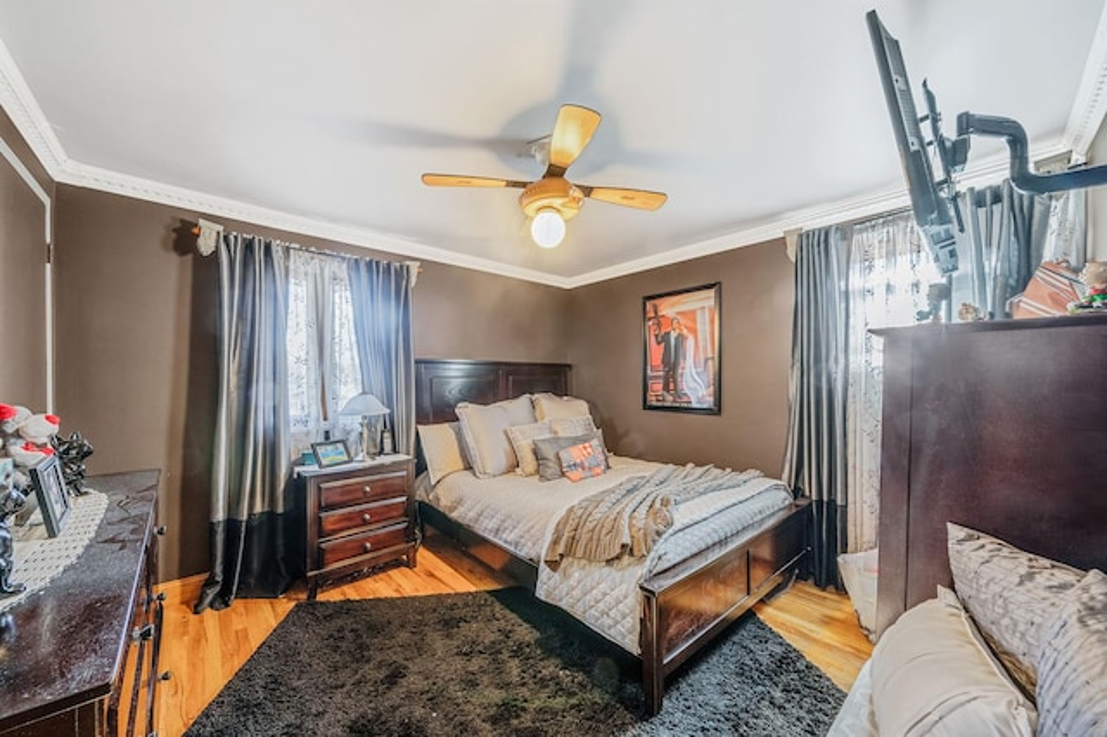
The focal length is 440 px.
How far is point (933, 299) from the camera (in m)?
1.263
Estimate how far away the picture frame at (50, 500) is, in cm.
123.1
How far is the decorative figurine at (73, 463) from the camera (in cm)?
167.9
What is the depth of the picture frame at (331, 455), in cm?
285.5
